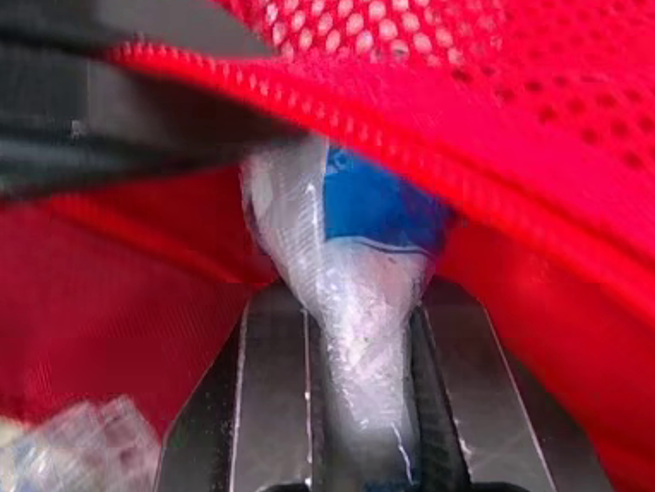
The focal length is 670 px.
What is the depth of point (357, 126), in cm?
6.8
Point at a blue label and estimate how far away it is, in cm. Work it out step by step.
Pixel: (371, 204)
Edge pixels: (324, 191), (450, 215)
Apparent span = √((450 - 324)² + (215 - 191)²) = 128 px
Physical span ≈ 1.5 cm
Depth = focal length × physical span / apparent span = 670 × 1.5 / 128 = 7.9 cm
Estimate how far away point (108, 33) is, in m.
0.061
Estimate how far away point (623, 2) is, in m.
0.107
